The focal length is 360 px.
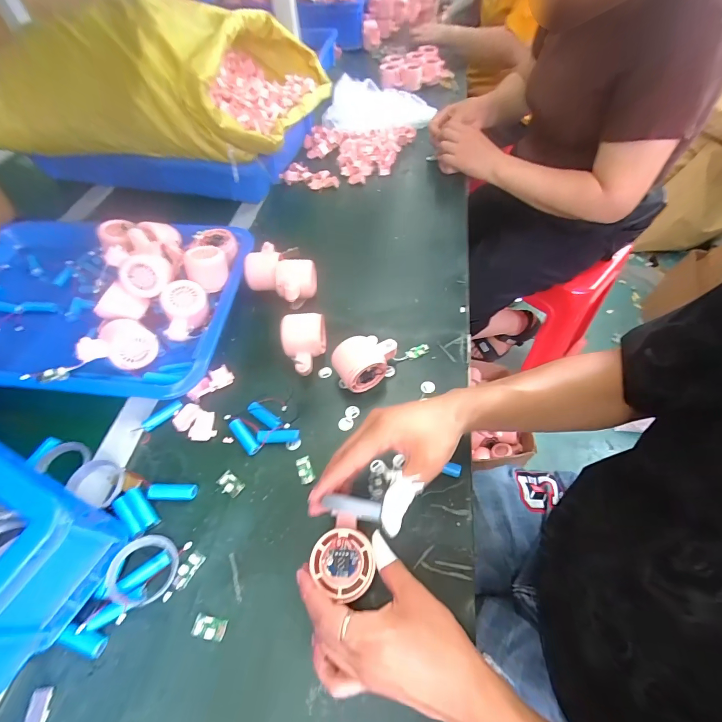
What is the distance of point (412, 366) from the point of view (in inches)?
19.02

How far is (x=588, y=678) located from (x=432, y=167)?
794 millimetres

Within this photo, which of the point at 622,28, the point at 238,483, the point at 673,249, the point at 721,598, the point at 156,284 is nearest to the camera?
the point at 721,598

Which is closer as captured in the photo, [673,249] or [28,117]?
[28,117]

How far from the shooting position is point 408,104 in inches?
34.87

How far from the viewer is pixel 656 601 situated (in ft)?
0.898

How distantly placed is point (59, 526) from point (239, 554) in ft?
0.513

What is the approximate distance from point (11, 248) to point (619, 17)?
1.044 m

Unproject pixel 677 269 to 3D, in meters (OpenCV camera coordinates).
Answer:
(1.051, -0.305, 1.173)

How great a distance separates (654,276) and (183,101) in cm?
169.2

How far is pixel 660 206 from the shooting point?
2.341 ft

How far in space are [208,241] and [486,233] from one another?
0.536 m

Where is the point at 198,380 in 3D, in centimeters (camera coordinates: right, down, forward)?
(-20.4, 2.4, 45.2)

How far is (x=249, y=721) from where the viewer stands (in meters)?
0.293

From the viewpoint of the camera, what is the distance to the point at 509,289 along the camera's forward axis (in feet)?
2.524

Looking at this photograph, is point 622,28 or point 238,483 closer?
point 238,483

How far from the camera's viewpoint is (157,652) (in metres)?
0.323

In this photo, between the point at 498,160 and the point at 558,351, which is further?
the point at 558,351

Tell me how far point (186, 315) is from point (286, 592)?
1.178 feet

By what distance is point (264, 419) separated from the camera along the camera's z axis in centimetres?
44.1

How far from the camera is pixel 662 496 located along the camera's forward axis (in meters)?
0.320

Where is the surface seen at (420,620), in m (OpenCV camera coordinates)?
(0.047, 0.206, 0.284)

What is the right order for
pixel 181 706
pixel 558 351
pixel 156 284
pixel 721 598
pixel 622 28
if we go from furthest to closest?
pixel 558 351
pixel 622 28
pixel 156 284
pixel 181 706
pixel 721 598
